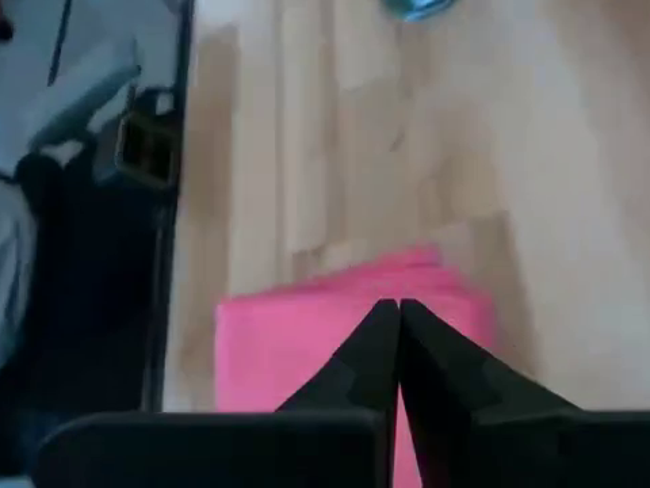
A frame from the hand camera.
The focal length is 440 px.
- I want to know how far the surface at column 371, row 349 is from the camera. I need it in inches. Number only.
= 2.9
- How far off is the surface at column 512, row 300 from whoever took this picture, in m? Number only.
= 0.208
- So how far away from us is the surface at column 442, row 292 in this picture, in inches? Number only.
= 8.6
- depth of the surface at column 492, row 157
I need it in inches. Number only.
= 9.1
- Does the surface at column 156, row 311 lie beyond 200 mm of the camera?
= yes
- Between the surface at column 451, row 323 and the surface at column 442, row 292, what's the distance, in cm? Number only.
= 1.7
